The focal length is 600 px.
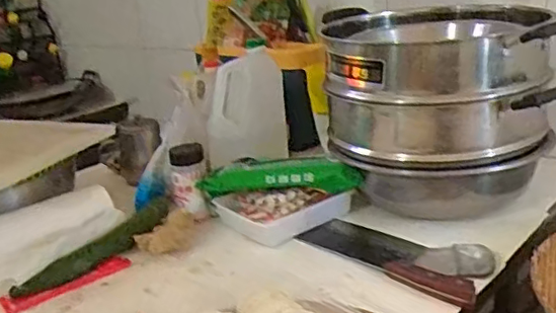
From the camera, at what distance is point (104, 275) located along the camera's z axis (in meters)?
0.855

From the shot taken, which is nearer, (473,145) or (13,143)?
(473,145)

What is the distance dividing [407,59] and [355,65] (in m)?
0.092

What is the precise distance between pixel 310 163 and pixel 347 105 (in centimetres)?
10.7

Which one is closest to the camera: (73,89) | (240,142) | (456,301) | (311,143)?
(456,301)

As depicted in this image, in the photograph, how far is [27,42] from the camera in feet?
7.068

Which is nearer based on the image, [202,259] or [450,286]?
[450,286]

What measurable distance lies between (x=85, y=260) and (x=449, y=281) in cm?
49.4

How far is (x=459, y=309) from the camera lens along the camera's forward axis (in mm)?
691

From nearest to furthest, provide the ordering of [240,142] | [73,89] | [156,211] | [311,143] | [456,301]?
[456,301]
[156,211]
[240,142]
[311,143]
[73,89]

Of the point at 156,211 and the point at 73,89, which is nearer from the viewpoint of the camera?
the point at 156,211

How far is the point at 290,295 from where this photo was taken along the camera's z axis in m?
0.707

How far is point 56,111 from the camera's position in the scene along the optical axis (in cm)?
190.3

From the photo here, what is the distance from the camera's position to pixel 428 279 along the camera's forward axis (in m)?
0.729

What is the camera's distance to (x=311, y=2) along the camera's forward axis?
1329 millimetres

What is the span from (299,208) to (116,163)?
418 mm

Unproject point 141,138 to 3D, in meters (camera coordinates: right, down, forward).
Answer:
(-0.264, -0.035, 1.164)

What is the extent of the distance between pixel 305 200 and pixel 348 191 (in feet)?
0.232

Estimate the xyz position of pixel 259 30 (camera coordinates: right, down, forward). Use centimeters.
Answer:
(-4.0, -27.3, 130.5)

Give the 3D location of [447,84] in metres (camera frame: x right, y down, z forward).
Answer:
(0.244, -0.104, 0.870)

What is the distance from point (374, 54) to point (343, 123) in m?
0.115

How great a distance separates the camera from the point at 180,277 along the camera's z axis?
0.827 meters

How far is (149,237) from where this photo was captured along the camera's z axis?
0.883 m
